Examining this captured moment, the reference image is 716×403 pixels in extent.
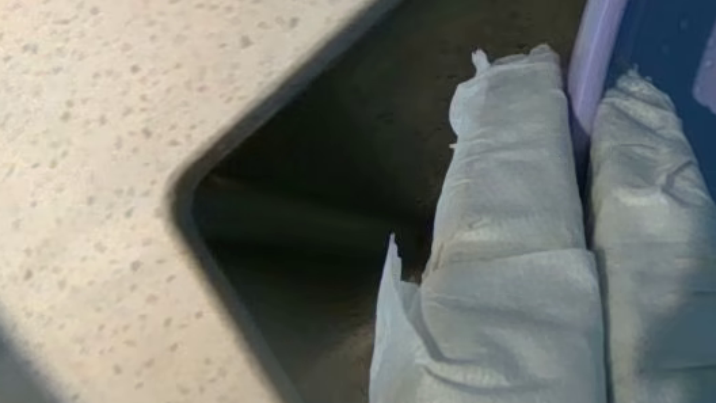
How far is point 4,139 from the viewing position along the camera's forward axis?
33.7 centimetres

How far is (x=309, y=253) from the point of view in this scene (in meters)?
0.376

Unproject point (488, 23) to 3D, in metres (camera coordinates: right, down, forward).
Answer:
(0.052, -0.070, 0.337)

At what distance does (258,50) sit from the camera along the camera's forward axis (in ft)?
0.988

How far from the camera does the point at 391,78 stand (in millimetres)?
331

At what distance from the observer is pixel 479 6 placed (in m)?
0.324

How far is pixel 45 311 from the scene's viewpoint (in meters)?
0.324

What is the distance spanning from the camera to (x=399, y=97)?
0.344 m

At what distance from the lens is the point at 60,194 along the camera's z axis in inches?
12.81

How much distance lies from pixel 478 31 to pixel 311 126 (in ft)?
0.247

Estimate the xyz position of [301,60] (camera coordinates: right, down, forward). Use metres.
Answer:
(-0.018, -0.048, 0.297)

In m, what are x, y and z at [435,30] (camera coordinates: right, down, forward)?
(0.029, -0.064, 0.322)

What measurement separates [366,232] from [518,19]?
131 millimetres

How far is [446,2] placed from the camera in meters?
0.312
